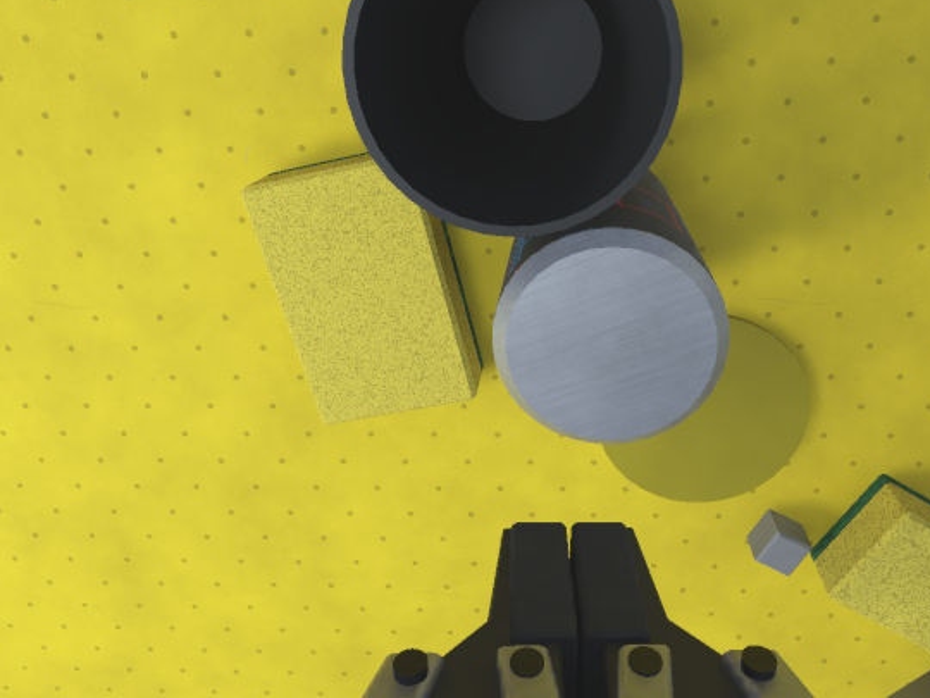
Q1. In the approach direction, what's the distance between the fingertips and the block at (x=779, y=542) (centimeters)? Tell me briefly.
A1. 17.8 cm more.

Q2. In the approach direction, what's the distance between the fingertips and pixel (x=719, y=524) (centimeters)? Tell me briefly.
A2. 19.9 cm more.

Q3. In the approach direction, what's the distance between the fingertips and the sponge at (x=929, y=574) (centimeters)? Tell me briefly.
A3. 16.1 cm more.

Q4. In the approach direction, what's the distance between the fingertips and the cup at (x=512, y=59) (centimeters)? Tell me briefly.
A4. 19.8 cm more.

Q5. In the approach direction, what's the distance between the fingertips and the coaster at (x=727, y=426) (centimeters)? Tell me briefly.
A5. 19.4 cm more.

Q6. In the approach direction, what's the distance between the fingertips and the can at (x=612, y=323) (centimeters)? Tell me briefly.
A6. 7.9 cm more.

